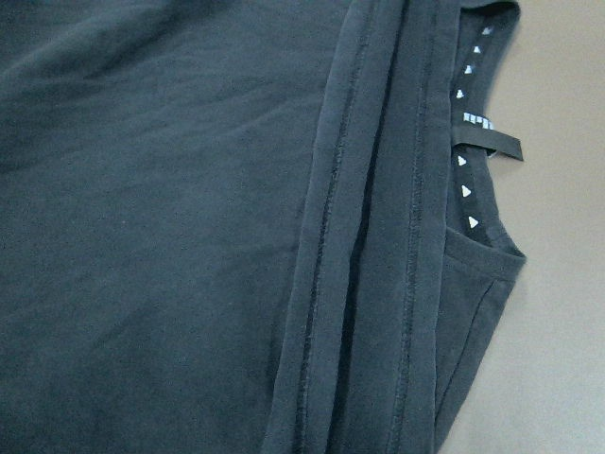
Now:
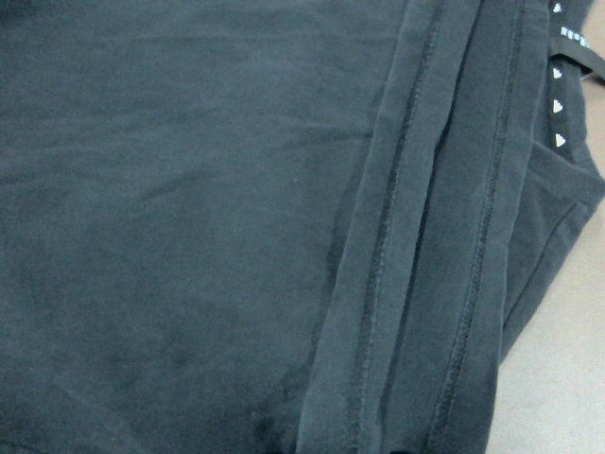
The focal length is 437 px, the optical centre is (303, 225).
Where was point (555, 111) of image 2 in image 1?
[464, 195]
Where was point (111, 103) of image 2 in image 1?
[64, 259]
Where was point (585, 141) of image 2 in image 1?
[498, 217]
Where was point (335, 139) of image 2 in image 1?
[264, 258]
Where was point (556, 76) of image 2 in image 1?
[461, 163]
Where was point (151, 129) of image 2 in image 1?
[100, 277]
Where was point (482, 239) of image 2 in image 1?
[407, 331]
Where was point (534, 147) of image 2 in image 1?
[448, 233]
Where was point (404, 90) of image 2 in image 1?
[322, 201]
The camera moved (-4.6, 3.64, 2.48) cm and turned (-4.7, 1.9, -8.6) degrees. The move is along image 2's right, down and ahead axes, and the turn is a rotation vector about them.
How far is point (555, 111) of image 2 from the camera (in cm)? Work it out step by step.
Same point in image 1: (464, 195)
Lens distortion: small
Corrected for the turn = (464, 195) rotated by (4.7, -1.9, 8.6) degrees = (454, 183)
Shift in x = 454 − 555 = -101 px
Pixels from centre = 454 − 303 = 151 px
Depth = (focal length × move right − pixels from centre × move ahead) ÷ shift = (437 × (-4.6) − 151 × 2.48) ÷ (-101) = (-2010.2 − 374.48) ÷ (-101) = -2384.68 ÷ (-101) = 23.6 cm
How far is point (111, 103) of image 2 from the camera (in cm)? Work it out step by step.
Same point in image 1: (64, 259)
Lens distortion: small
Corrected for the turn = (64, 259) rotated by (4.7, -1.9, 8.6) degrees = (45, 186)
Shift in y = 186 − 103 = 83 px
Pixels from centre = 186 − 225 = -39 px
Depth = (focal length × move down − pixels from centre × move ahead) ÷ shift = (437 × 3.64 − (-39) × 2.48) ÷ 83 = (1590.68 − (-96.72)) ÷ 83 = 1687.4 ÷ 83 = 20.3 cm
